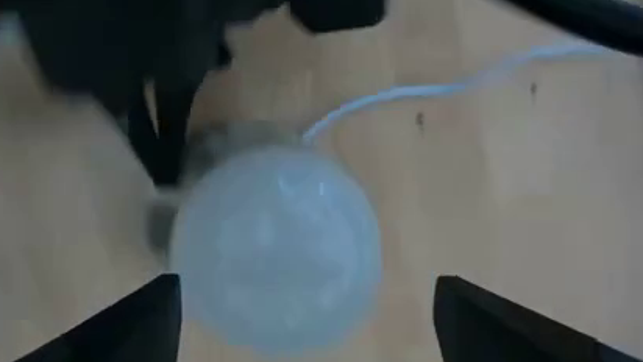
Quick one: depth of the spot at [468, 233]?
Approximately 31.2 cm.
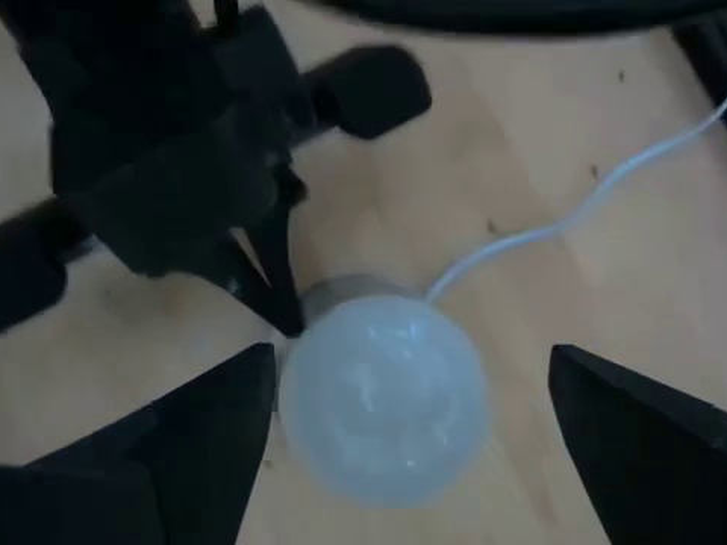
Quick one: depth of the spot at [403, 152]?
Approximately 29.3 cm.
